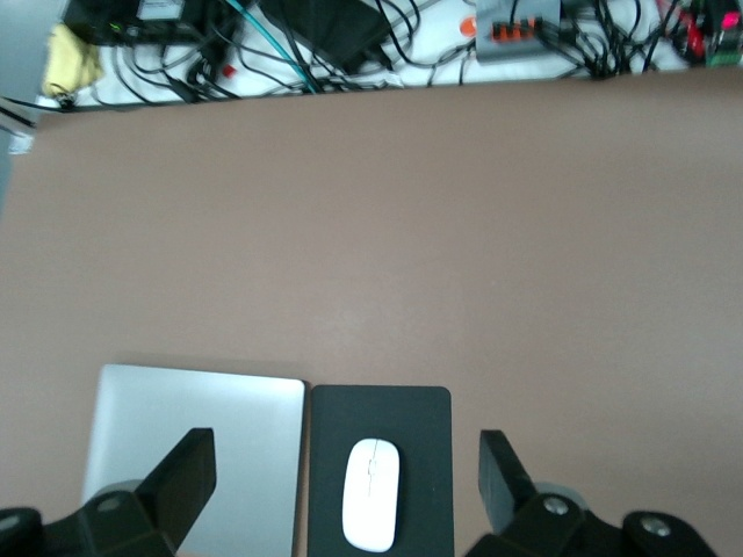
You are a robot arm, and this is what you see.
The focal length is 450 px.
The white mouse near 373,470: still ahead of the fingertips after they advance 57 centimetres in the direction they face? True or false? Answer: false
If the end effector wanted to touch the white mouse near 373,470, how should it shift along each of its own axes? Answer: right by 0.8 centimetres / down by 16.1 centimetres / forward by 29.5 centimetres
